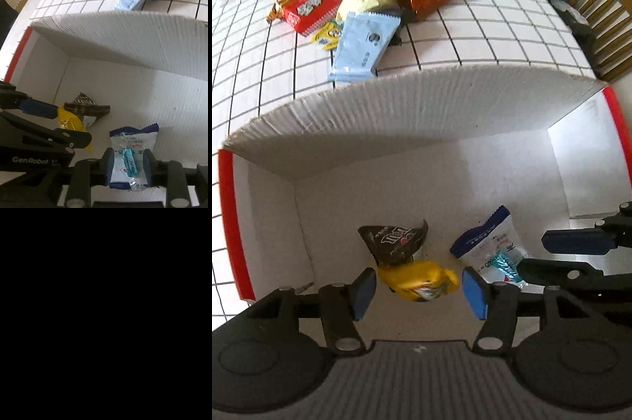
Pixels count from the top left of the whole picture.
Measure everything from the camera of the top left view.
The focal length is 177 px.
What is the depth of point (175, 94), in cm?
21.8
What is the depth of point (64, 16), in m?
0.171
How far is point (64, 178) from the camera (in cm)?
8.3
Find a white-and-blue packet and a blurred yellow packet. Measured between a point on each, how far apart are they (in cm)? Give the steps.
White-and-blue packet: pixel (134, 137), depth ≈ 21.0 cm
Blurred yellow packet: pixel (68, 120), depth ≈ 19.1 cm
Gap in the image plane ≈ 7.8 cm
Depth gap = 21.0 − 19.1 = 1.9 cm
Straight-line distance = √(gap in the image plane² + depth gap²) = √(7.8² + 1.9²) = 8.0 cm
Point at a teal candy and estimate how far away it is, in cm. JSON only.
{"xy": [129, 163], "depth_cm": 20.0}
